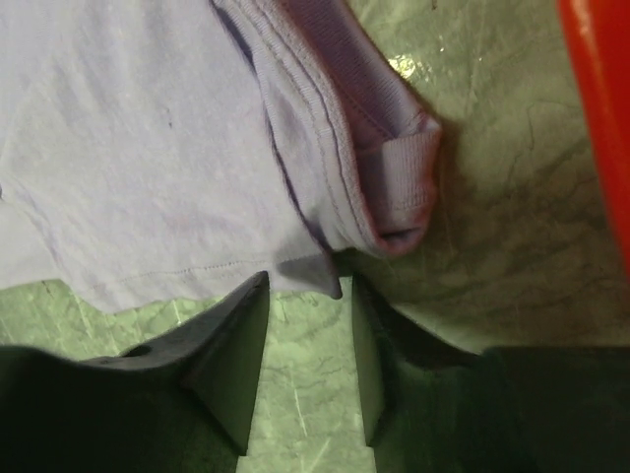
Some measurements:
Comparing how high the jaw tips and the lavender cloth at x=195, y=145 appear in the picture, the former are lower.
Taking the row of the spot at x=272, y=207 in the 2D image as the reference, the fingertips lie below it.
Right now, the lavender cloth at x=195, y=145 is 0.069 metres from the gripper tips.
